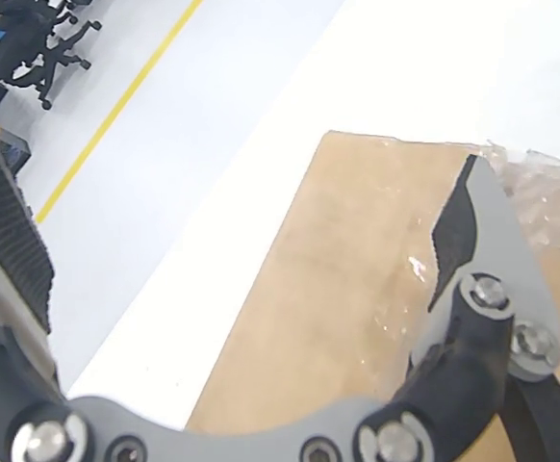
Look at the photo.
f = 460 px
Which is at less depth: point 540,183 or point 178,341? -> Point 540,183
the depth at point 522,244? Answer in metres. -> About 0.105 metres
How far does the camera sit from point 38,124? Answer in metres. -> About 2.781 metres
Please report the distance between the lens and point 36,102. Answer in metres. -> About 3.013 metres
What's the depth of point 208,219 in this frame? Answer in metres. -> About 0.584 metres
